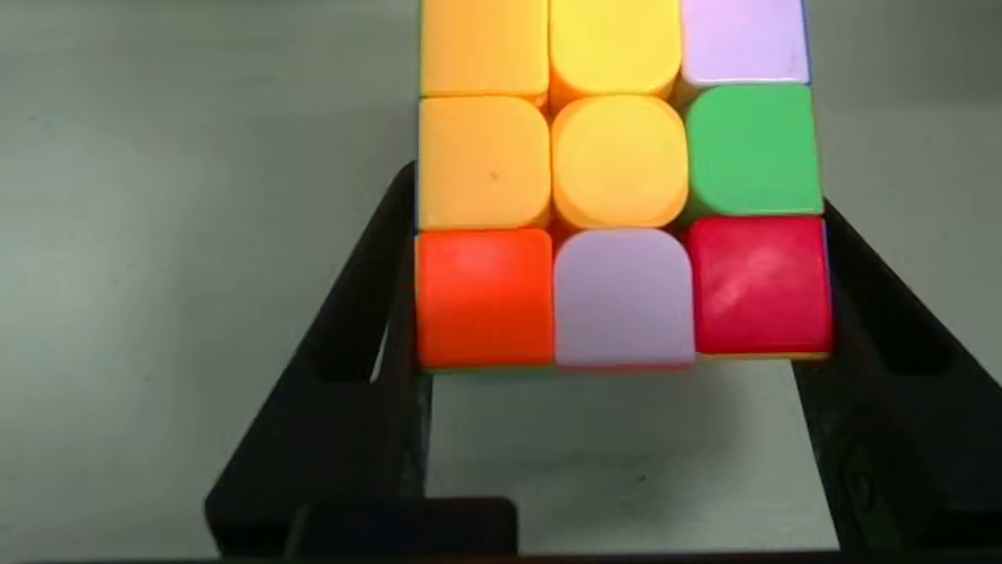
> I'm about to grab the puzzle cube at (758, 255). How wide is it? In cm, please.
Around 1.9 cm.
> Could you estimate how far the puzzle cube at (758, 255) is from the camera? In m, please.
Around 0.097 m.
